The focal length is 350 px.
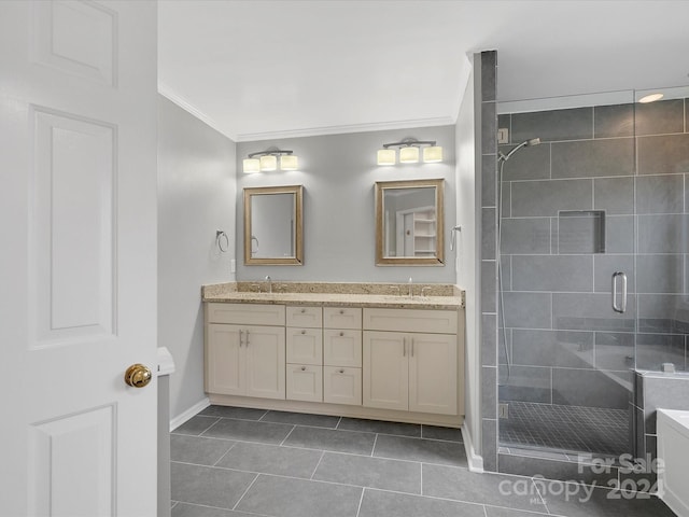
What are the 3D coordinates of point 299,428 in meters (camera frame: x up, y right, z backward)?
(-1.27, -0.33, -2.60)

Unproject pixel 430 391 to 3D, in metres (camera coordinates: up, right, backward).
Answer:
(-0.99, 0.64, -2.59)

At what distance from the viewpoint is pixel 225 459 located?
2.17 m

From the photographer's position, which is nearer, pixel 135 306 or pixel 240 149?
pixel 135 306

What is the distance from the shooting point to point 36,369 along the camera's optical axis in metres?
0.85

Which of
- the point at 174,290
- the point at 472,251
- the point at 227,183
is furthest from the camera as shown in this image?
the point at 227,183

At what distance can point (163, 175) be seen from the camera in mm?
2471

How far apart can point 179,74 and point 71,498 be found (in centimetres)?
236

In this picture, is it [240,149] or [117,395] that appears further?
[240,149]

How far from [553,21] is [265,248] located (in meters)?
2.74

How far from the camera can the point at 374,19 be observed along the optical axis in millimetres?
1792

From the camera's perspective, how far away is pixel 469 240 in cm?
225

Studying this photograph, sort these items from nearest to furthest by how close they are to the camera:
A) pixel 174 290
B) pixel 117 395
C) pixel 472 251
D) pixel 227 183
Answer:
pixel 117 395 → pixel 472 251 → pixel 174 290 → pixel 227 183

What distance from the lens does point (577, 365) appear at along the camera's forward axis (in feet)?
7.92

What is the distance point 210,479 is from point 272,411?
93 cm

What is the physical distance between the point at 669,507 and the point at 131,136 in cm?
289

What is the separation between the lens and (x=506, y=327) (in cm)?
272

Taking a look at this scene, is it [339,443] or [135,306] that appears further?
[339,443]

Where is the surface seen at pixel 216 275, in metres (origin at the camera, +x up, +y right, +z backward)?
(-0.15, -1.17, -3.18)

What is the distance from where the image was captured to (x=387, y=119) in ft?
10.2

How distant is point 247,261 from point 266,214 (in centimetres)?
50

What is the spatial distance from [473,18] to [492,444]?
7.66ft

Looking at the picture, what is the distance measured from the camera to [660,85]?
246 cm
